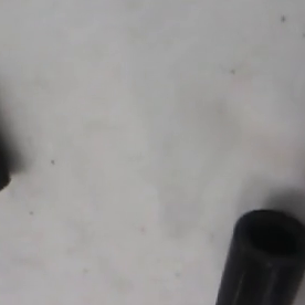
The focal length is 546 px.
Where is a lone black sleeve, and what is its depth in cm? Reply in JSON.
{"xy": [262, 285], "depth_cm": 11.9}
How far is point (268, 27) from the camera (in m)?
0.106
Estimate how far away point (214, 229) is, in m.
0.136
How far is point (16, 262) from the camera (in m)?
0.175
